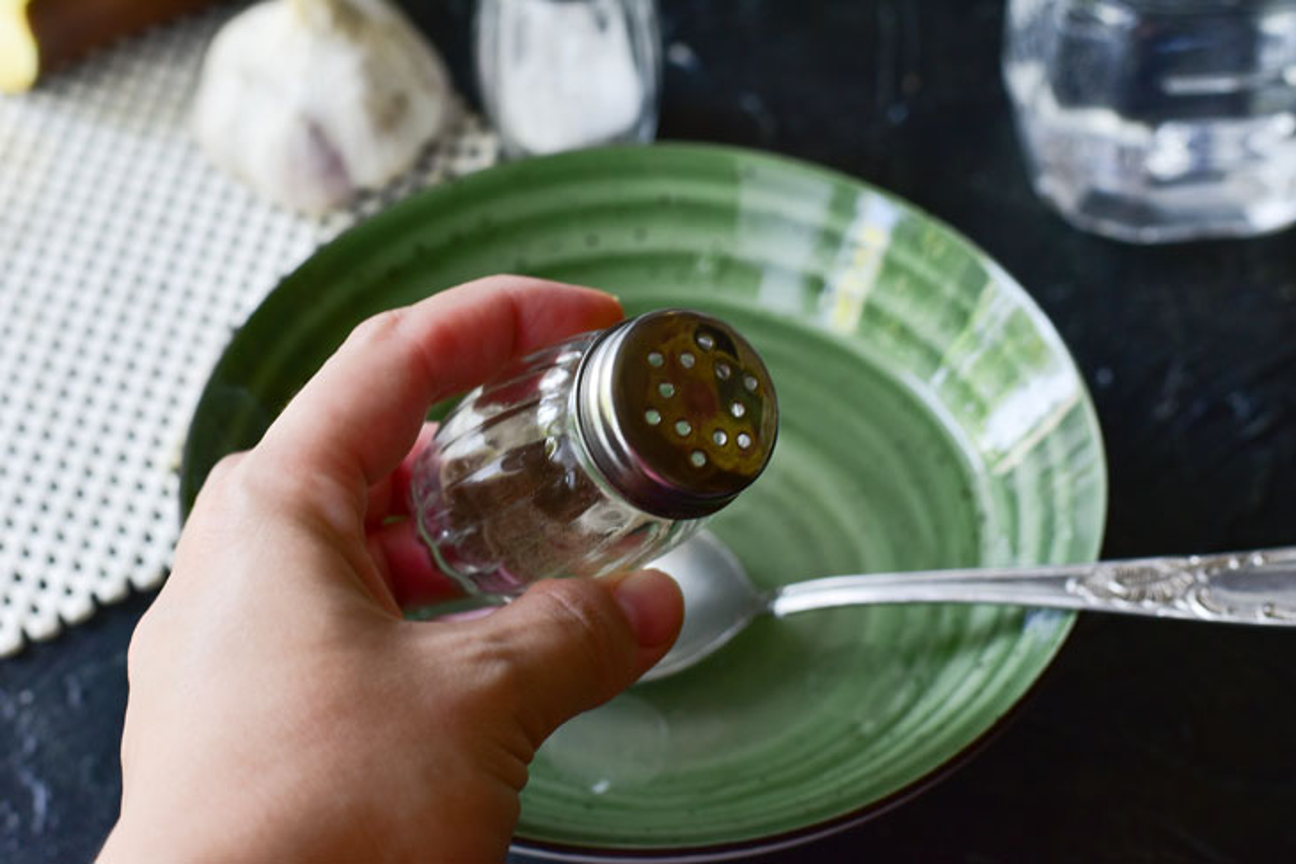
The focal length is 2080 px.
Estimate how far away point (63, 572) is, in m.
0.402
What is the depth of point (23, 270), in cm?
45.7
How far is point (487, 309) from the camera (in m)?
0.358
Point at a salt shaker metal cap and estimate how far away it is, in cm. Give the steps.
Pixel: (675, 412)
Endpoints: (618, 325), (734, 497)
Apparent size = sqrt((734 - 618)**2 + (497 - 325)**2) = 207 px
Real size ~ 3.1 cm
Depth = focal length * real size / apparent size = 2080 * 3.1 / 207 = 31.1 cm
